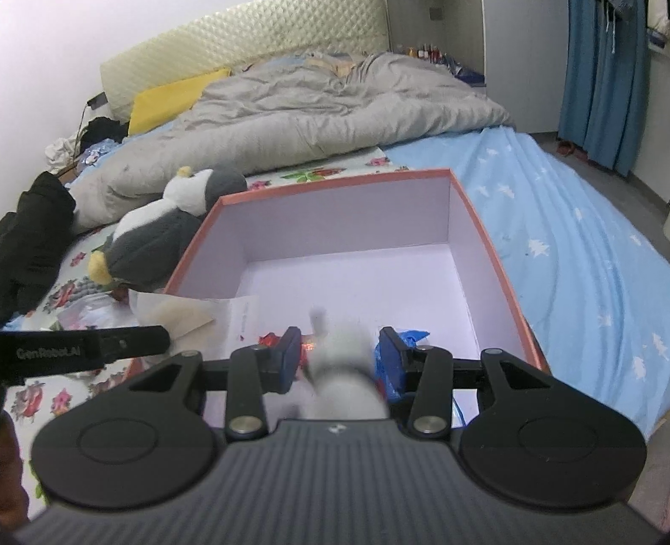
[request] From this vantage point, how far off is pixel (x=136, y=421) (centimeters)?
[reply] ~5.1 cm
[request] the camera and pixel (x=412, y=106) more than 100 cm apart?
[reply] no
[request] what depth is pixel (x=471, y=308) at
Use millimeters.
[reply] ~329 mm
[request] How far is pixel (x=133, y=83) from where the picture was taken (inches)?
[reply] ~54.2 in
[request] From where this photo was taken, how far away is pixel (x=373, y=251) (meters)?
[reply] ~0.436 m
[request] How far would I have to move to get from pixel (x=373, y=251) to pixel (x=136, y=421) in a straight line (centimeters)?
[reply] ~40.1 cm
